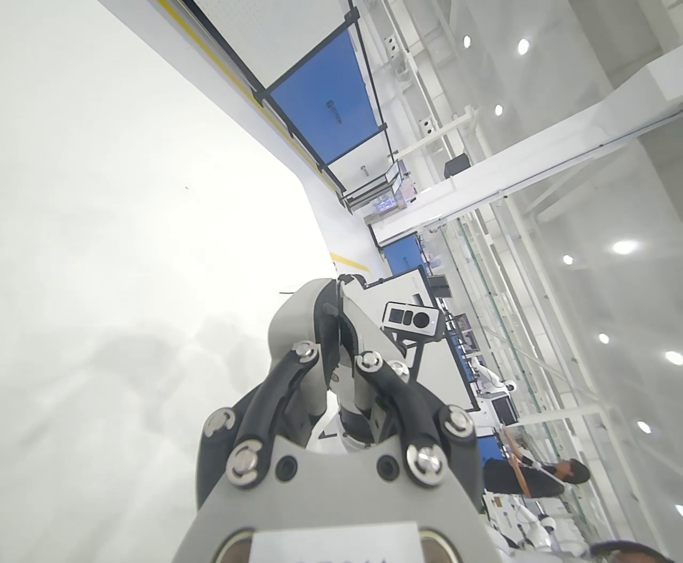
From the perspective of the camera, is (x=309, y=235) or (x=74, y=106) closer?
(x=74, y=106)

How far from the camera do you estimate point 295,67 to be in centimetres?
194.1

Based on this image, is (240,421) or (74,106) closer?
(240,421)

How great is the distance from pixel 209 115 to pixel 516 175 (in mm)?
3111

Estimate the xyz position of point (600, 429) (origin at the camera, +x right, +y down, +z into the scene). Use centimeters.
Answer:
(406.2, 203.4, 350.0)

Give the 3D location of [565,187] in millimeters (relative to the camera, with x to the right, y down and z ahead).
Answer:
(2886, -1360, 2964)

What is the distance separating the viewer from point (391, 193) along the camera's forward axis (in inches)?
143.41

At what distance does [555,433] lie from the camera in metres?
4.049

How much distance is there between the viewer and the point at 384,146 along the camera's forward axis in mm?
3215

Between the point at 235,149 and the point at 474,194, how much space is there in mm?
3103

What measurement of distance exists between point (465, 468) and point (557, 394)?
5661 mm

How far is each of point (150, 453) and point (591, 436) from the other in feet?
18.871

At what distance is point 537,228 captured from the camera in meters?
3.654

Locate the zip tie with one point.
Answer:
(286, 292)

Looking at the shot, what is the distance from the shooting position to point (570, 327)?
3638mm

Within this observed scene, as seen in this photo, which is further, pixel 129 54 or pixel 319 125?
pixel 319 125

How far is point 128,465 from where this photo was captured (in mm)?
157

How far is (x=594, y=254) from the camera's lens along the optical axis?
113.80 inches
